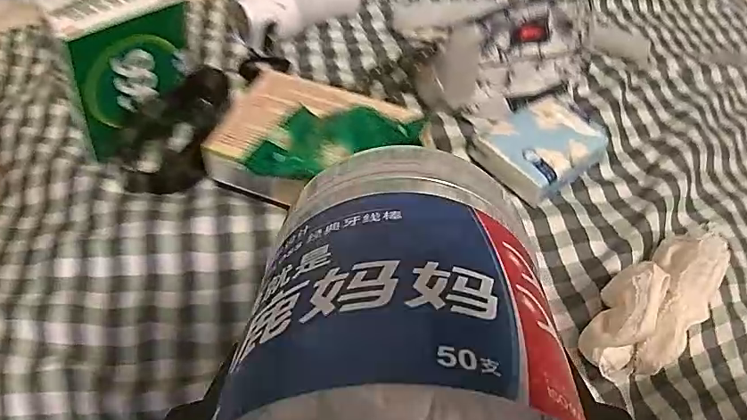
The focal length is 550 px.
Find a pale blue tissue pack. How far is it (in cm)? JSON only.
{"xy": [544, 146], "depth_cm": 30.5}
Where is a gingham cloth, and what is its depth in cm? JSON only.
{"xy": [103, 311], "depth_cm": 23.2}
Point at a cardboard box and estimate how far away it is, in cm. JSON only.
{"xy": [118, 21], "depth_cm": 25.0}
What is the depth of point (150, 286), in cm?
24.6
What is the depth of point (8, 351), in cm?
20.6
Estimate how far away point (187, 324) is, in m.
0.236
